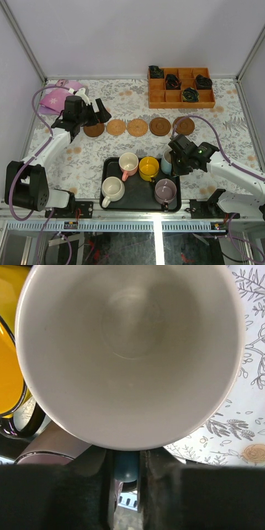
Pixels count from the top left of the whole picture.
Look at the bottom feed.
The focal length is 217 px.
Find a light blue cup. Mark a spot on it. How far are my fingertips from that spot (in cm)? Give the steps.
Where the fingertips would meet: at (127, 427), depth ~ 14.9 cm
Light blue cup: at (129, 348), depth ~ 14.0 cm
Ahead = object depth - fingertip depth = 14.0 - 14.9 = -0.9 cm
Right of the fingertips ~ 0.1 cm
Down from the fingertips ~ -5.2 cm
Total distance = sqrt(ahead**2 + right**2 + down**2) = sqrt((-0.9)**2 + 0.1**2 + (-5.2)**2) = 5.3 cm
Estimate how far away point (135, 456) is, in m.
0.113
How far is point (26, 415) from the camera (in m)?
0.169
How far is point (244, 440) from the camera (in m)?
0.215
